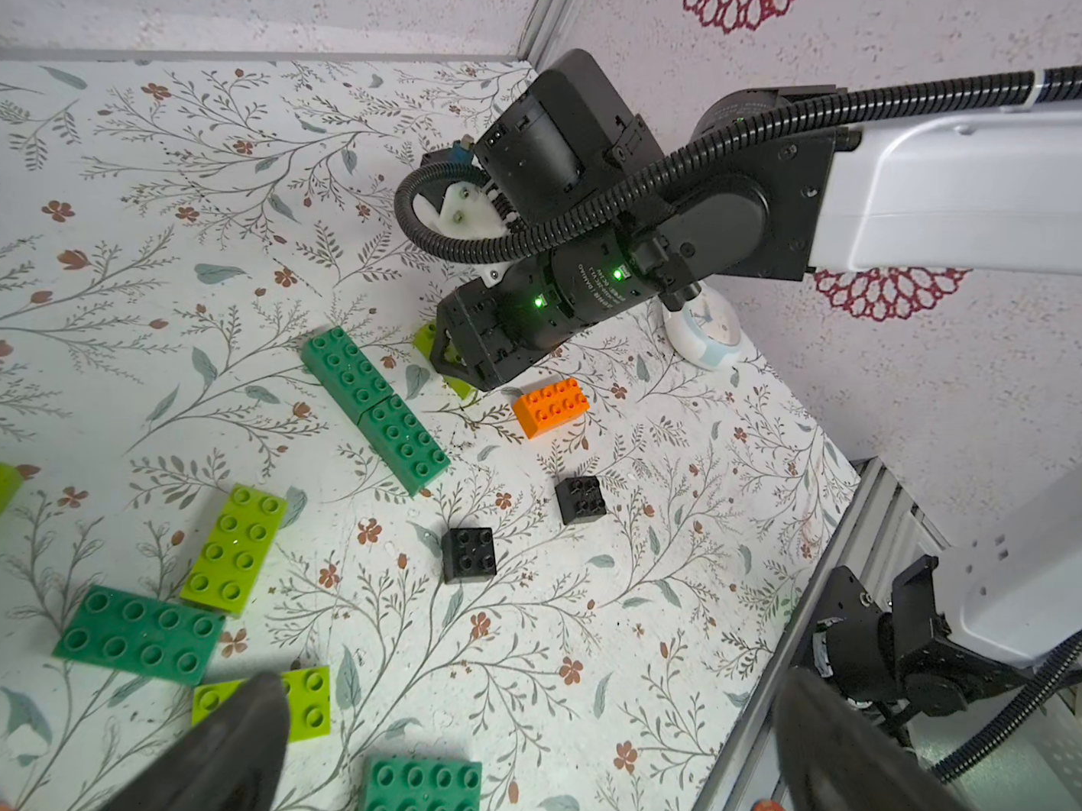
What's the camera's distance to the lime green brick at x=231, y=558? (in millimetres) 290 millimetres
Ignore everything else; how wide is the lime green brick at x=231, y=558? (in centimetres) 3.3 centimetres
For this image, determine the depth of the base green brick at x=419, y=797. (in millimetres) 280 millimetres
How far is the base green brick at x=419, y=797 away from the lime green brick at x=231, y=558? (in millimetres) 162 millimetres
